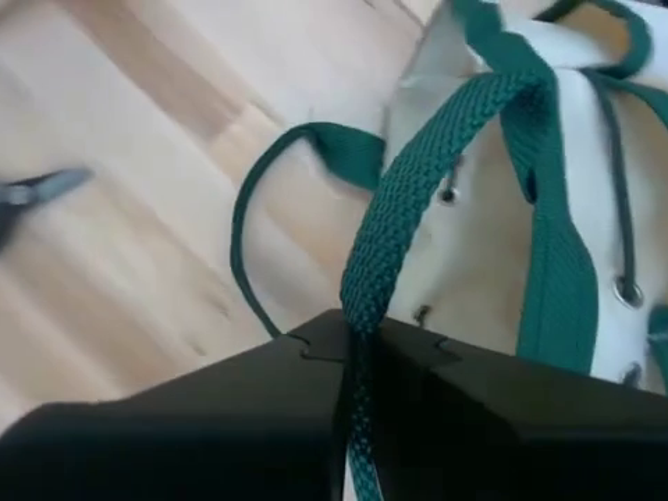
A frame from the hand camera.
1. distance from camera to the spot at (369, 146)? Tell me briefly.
Roughly 9.5 inches.
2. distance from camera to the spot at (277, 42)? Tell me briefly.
Roughly 9.5 inches.
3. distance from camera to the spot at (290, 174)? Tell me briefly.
Roughly 9.7 inches.
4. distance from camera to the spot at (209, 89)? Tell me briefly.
Roughly 9.5 inches.
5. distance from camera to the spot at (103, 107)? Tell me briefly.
Roughly 9.5 inches.
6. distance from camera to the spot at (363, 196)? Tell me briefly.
Roughly 9.8 inches.
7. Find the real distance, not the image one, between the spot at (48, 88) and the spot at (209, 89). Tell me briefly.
Best guess: 3.5 inches.
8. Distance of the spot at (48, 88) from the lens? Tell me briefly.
It's about 9.4 inches away.
